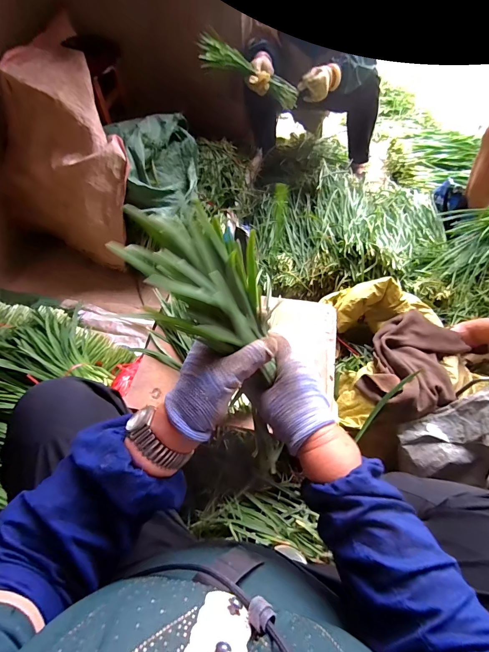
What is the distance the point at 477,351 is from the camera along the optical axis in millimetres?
999

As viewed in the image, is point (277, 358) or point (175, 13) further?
point (175, 13)

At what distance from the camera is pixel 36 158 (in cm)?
108.4

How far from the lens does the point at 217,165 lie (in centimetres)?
127.0

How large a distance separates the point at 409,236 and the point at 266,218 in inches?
20.88

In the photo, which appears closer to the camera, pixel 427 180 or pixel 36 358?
pixel 36 358

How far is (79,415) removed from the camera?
0.428 meters

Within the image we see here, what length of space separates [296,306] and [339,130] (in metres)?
1.662

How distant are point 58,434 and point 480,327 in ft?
3.494

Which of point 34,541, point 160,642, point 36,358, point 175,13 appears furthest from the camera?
point 175,13

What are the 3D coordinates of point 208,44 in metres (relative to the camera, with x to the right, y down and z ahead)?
(-0.110, -0.867, 0.969)

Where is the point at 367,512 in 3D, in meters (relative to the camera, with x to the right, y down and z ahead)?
(0.116, 0.175, 0.295)

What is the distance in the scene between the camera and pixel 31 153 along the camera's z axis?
3.546ft

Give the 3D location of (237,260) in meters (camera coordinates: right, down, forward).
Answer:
(-0.007, -0.063, 0.306)

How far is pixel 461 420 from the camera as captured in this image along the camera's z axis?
60.7 centimetres

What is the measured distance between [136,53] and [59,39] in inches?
10.74

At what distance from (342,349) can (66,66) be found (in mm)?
1256

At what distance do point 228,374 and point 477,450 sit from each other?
548 mm

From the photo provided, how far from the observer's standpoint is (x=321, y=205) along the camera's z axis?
1216 mm

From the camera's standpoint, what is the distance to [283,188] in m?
1.333

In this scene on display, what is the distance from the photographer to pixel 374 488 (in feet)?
1.009

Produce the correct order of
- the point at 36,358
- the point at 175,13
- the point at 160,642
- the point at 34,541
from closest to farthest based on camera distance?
the point at 160,642 < the point at 34,541 < the point at 36,358 < the point at 175,13

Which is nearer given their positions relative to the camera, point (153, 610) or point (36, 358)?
point (153, 610)
